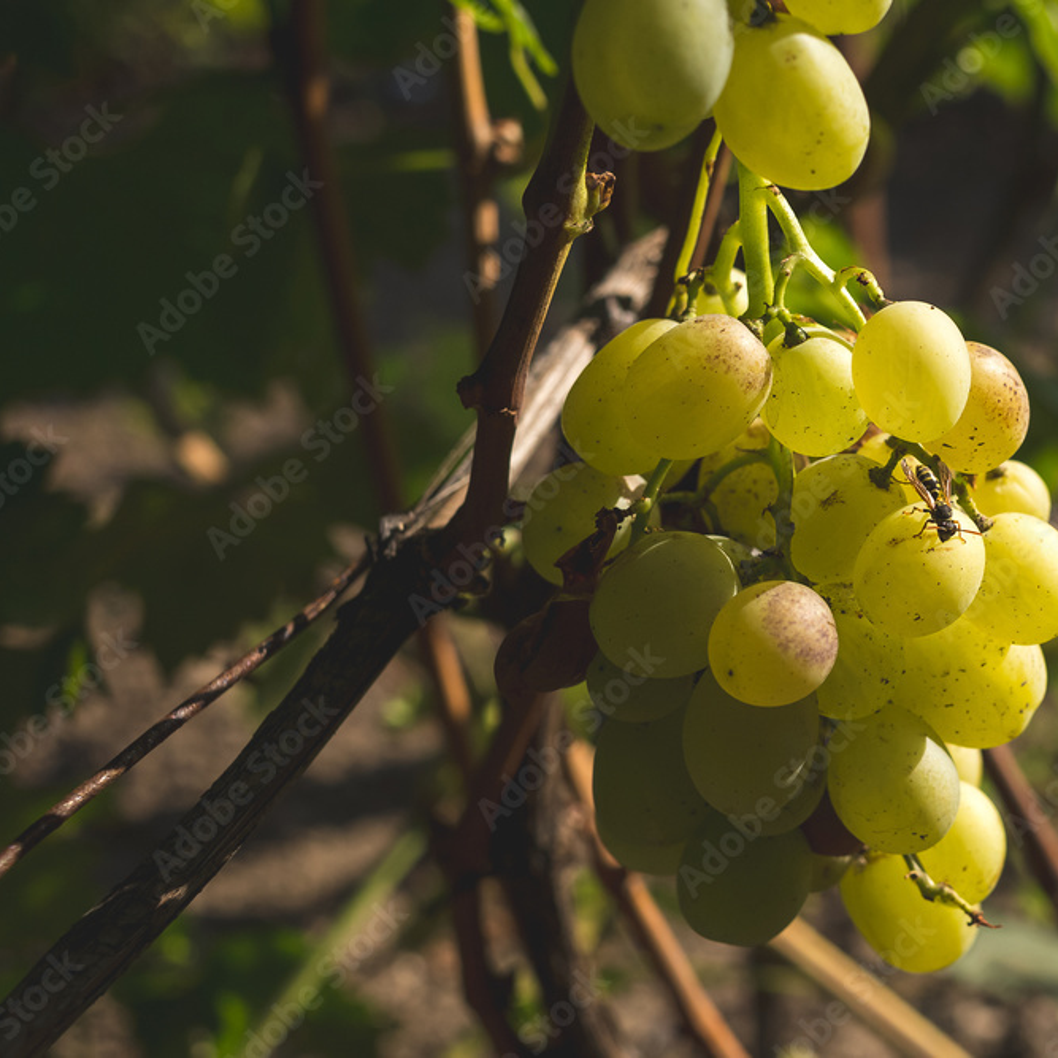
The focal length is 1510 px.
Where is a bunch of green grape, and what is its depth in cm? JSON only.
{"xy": [808, 613], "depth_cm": 22.1}
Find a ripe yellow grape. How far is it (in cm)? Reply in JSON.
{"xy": [792, 107], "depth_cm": 20.9}
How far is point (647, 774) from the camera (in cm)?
25.0
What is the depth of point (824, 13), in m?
0.215
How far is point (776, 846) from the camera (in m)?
0.252
